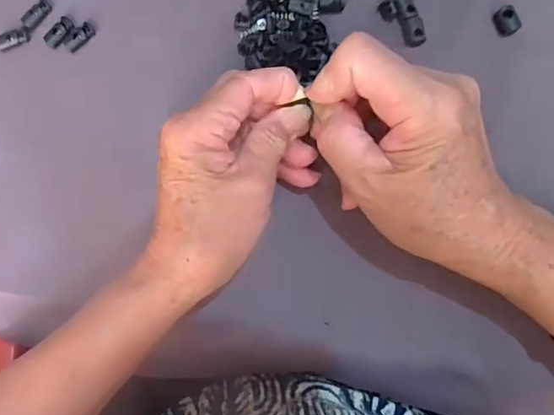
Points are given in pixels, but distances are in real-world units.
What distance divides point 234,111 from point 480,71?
0.517 feet

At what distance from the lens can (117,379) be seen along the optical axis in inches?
10.17

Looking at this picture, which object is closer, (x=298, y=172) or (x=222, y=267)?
(x=222, y=267)

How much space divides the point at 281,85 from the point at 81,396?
0.189 m

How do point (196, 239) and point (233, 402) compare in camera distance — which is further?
point (233, 402)

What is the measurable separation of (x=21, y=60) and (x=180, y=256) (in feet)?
0.599

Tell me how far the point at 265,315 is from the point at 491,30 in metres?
0.212

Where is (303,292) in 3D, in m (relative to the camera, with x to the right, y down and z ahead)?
(0.015, 0.050, 0.309)

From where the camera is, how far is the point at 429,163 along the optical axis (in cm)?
24.3

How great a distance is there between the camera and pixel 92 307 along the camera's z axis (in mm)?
254

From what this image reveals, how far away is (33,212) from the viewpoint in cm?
32.1

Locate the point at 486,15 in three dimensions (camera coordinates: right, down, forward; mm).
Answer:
(119, -111, 333)

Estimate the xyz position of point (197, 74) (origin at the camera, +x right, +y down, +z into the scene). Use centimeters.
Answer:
(-5.4, -8.8, 34.7)

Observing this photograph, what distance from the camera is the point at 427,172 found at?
0.244 metres

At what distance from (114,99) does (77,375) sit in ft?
0.595

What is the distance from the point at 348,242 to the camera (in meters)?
0.312

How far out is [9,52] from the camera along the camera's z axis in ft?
1.051

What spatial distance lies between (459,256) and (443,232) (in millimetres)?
15

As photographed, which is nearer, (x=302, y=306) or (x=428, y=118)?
(x=428, y=118)

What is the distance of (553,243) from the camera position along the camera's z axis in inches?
10.25

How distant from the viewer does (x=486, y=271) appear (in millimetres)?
259
